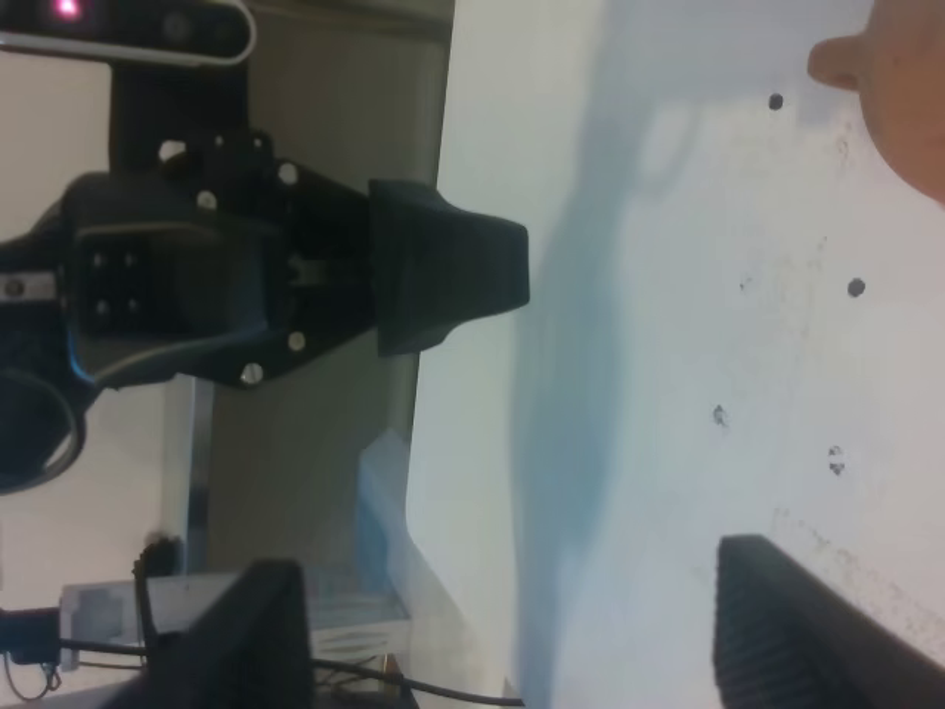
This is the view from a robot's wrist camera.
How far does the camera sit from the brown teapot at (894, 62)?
27 centimetres
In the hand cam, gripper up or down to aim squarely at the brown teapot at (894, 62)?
up
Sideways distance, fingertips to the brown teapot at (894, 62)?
13 centimetres to the right
